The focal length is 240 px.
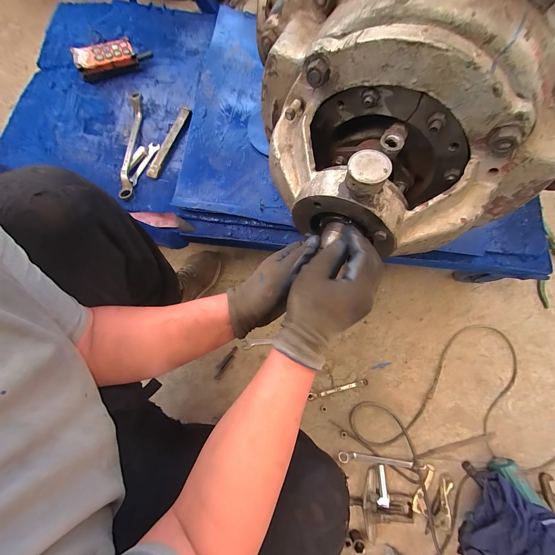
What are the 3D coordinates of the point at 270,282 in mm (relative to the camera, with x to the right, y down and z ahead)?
(-8, 6, 299)

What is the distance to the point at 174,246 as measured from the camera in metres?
0.62

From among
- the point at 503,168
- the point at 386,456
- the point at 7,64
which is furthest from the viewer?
the point at 7,64

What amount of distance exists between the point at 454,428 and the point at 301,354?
2.568ft

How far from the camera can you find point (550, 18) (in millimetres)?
251

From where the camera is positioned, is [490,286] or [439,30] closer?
[439,30]

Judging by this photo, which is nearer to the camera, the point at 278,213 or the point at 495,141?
the point at 495,141

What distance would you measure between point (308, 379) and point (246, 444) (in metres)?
0.09

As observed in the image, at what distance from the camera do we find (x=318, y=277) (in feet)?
0.88

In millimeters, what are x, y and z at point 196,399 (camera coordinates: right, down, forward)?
(-246, 374, 730)

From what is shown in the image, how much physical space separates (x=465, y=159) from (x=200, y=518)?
0.51m

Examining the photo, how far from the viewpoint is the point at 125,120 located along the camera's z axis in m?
0.67

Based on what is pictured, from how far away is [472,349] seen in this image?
0.78 metres

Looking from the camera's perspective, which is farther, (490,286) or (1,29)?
(1,29)

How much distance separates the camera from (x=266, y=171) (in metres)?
0.65

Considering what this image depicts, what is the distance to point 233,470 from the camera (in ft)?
0.77

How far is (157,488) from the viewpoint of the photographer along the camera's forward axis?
1.082ft

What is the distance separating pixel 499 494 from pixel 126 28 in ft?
5.39

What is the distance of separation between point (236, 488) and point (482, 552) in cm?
73.5

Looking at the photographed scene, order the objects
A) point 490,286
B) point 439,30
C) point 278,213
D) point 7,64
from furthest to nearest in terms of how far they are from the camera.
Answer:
point 7,64 → point 490,286 → point 278,213 → point 439,30

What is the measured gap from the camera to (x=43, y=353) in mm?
212

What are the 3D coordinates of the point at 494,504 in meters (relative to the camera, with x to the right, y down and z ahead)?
(0.526, 0.549, 0.579)

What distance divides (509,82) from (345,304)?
28.0cm
